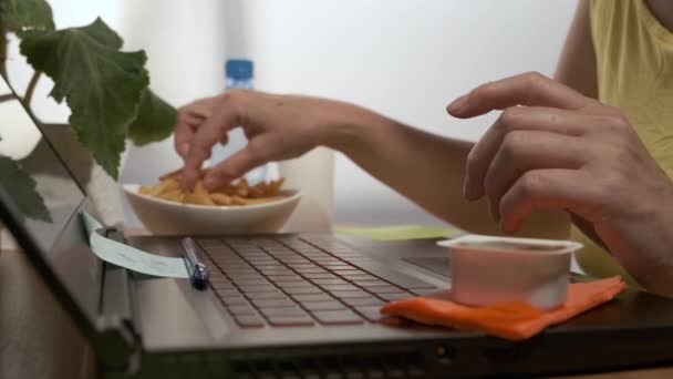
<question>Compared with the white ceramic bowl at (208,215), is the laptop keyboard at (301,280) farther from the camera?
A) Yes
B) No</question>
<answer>B)</answer>
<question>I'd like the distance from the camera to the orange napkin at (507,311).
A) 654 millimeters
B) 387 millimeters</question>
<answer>A)</answer>
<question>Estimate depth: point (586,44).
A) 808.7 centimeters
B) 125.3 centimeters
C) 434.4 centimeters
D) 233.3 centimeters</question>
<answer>B)</answer>
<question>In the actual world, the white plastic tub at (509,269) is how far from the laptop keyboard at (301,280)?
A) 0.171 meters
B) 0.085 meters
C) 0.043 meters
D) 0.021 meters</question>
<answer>A)</answer>
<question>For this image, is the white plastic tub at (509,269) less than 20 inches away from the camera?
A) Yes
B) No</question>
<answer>B)</answer>
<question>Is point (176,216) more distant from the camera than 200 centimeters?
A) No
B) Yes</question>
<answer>A)</answer>
